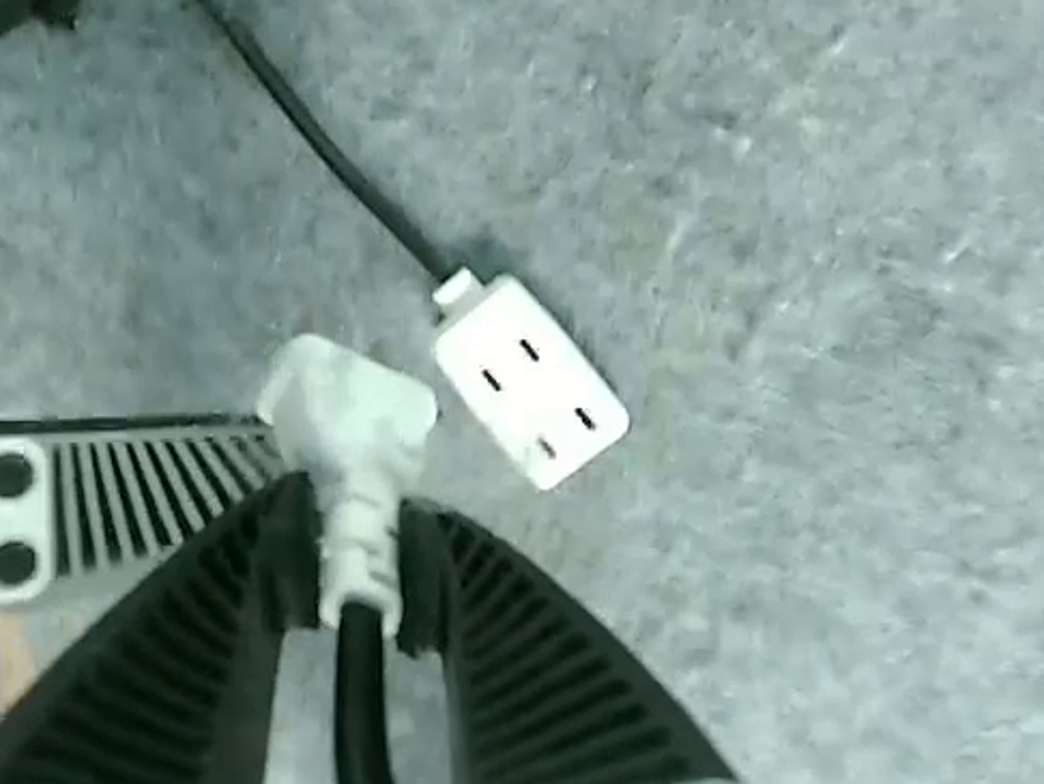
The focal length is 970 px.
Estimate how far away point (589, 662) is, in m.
0.095
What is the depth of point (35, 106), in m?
0.244
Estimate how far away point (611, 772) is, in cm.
8.3
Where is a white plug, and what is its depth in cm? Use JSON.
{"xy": [503, 351], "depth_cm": 24.2}
